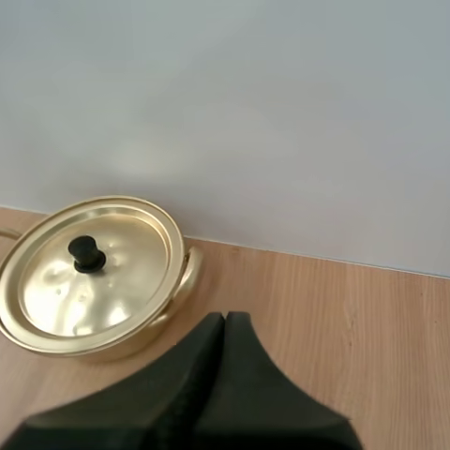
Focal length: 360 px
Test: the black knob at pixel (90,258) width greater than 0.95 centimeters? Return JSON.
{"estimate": true}
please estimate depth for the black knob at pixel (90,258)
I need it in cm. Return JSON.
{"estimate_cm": 31.6}
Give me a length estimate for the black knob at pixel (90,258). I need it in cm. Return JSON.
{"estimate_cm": 3.4}
